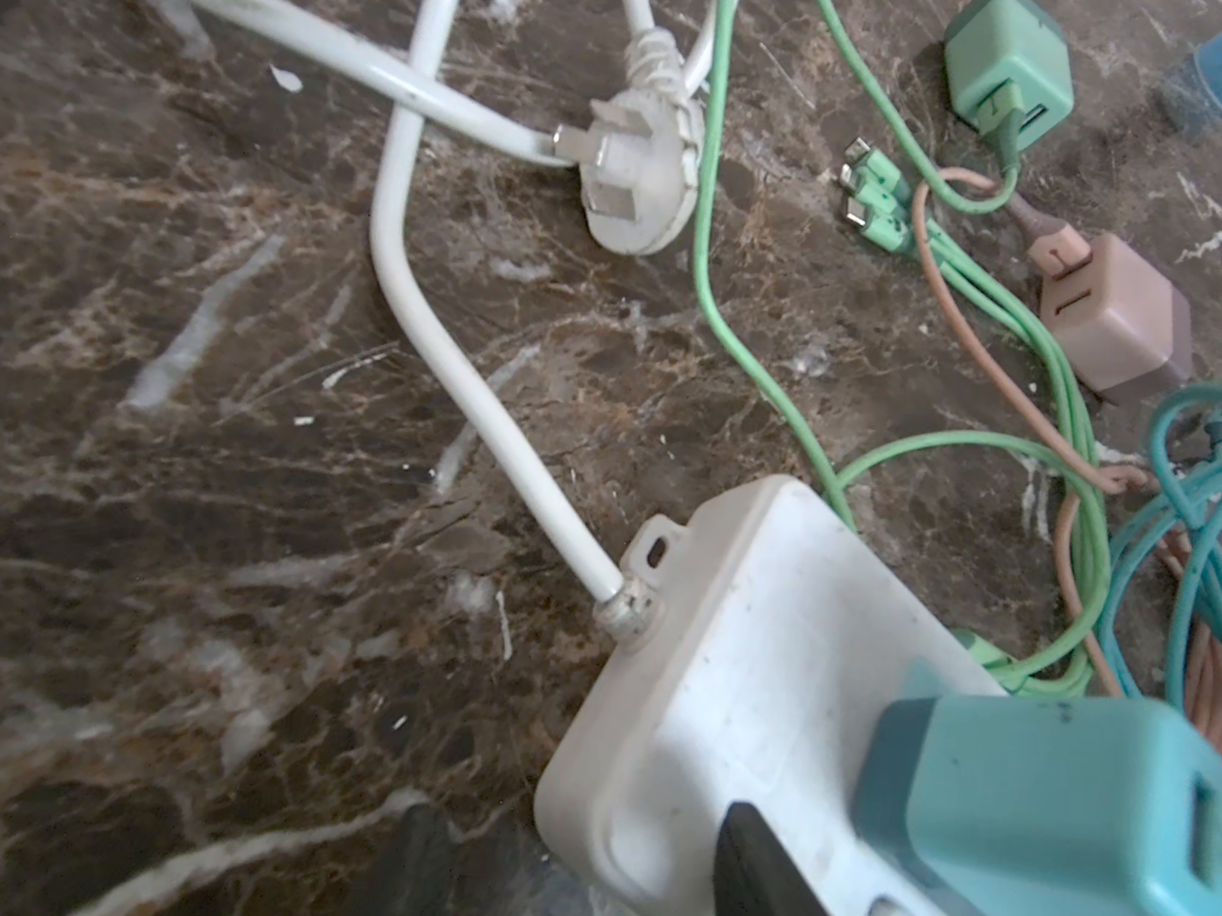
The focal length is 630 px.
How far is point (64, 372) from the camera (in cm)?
10.5
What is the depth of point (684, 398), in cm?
15.9
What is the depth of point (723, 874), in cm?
9.1
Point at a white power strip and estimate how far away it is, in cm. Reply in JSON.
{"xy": [734, 707], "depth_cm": 10.5}
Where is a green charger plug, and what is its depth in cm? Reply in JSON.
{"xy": [1009, 72], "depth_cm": 23.2}
